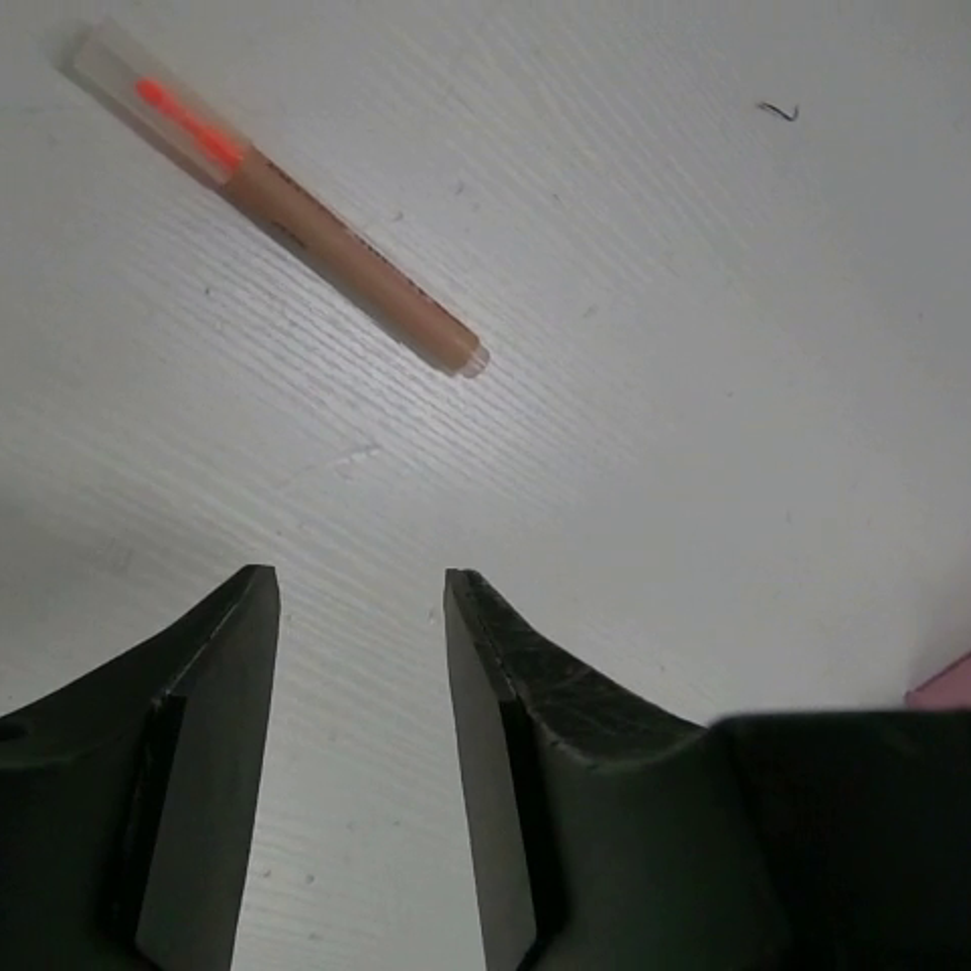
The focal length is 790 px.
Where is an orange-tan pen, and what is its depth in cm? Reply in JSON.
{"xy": [112, 61], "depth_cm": 17.0}
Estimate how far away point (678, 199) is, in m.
0.24
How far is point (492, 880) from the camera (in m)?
0.09
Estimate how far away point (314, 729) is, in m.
0.22
